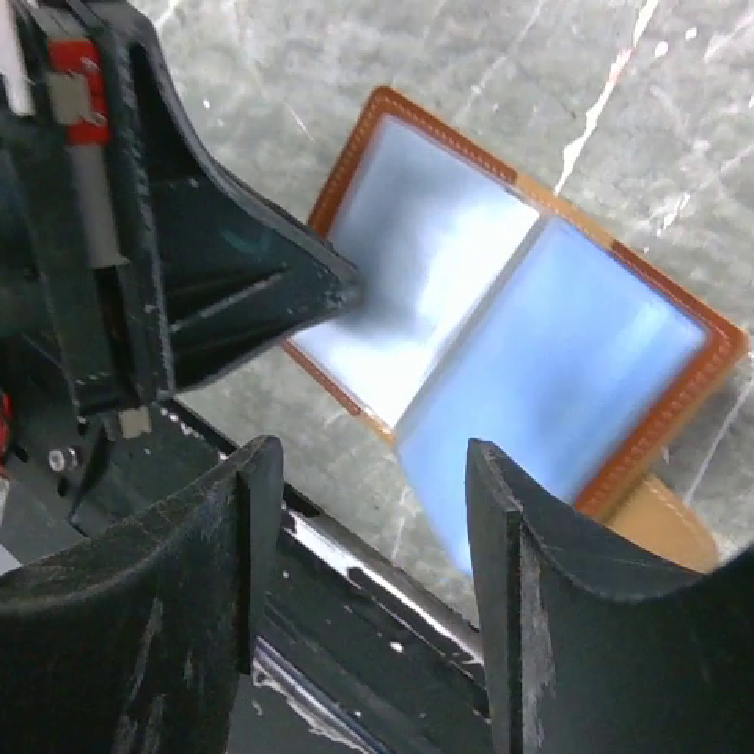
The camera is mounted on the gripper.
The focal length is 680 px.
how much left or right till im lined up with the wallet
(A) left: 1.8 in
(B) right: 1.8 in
B

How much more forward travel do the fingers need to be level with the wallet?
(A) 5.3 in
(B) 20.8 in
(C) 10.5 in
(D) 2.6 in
D

